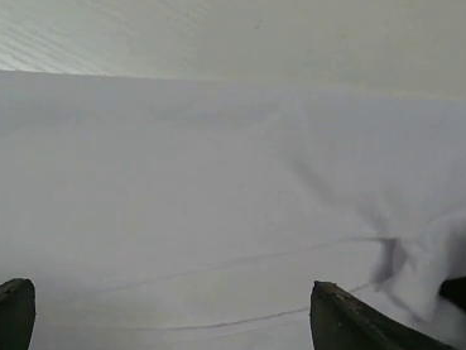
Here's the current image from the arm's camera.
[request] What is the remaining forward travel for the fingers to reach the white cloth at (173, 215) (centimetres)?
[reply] Approximately 11.0 cm
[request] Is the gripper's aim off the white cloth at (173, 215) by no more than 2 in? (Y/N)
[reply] N
